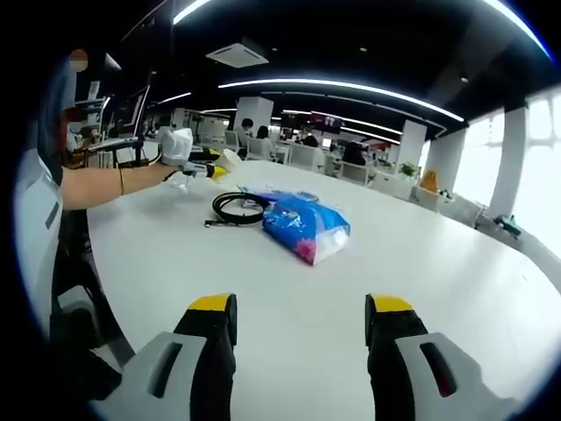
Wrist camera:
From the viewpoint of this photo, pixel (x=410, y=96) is 306.9 centimeters away.
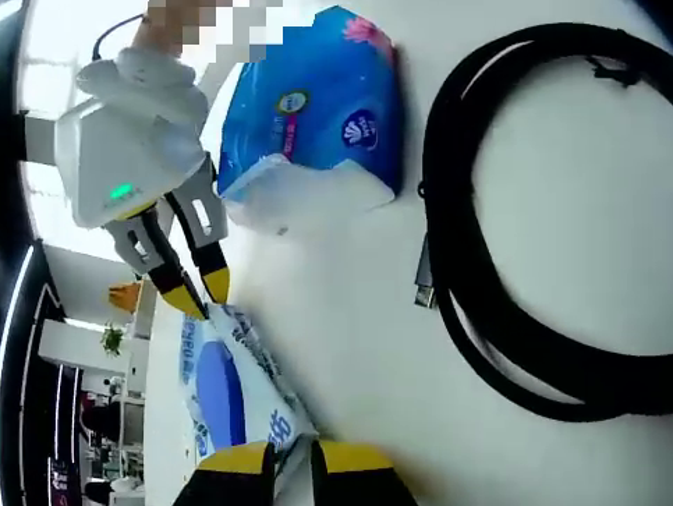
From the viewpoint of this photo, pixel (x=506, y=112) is 9.3 centimeters away.
